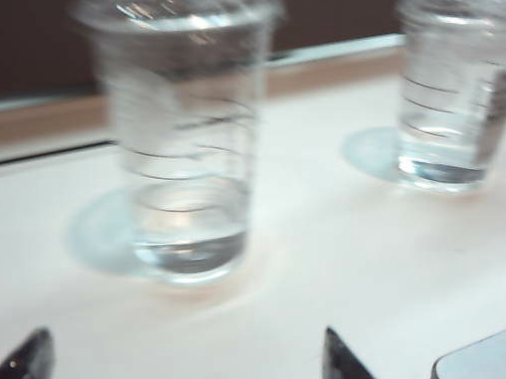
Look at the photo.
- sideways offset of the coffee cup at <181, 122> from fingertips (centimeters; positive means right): -1.4
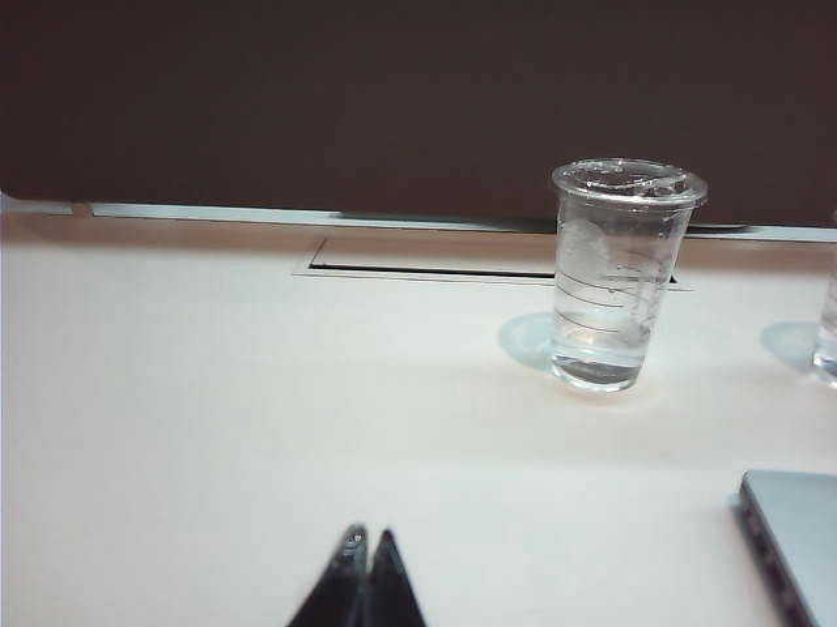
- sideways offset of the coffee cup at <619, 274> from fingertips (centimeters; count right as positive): 12.8
